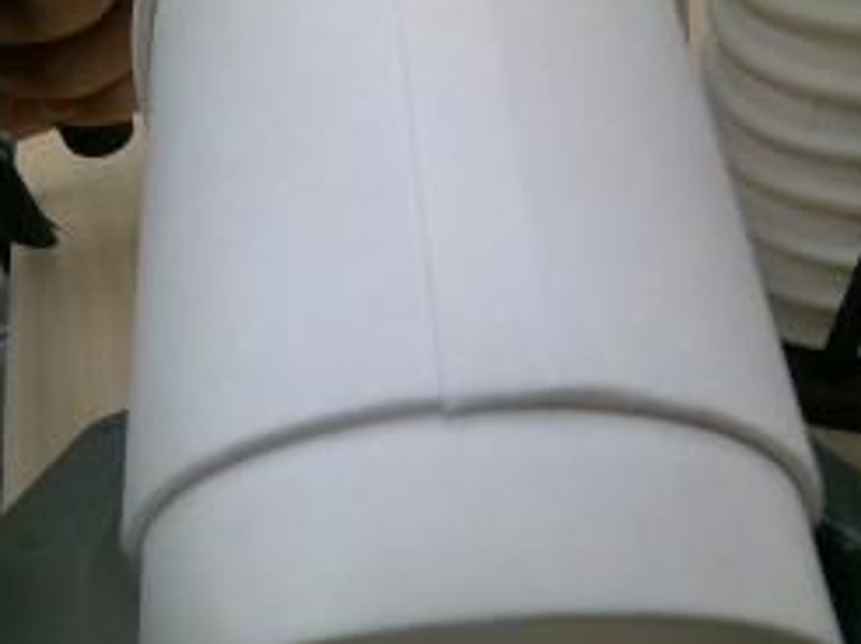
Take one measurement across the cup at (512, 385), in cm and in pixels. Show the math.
True span ~ 5.7 cm
Opposite edges: (134, 385), (789, 385)
Span in the image = 789 - 134 = 655 px
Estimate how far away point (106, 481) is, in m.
0.075
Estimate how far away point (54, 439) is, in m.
0.232
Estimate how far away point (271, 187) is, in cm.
6.4
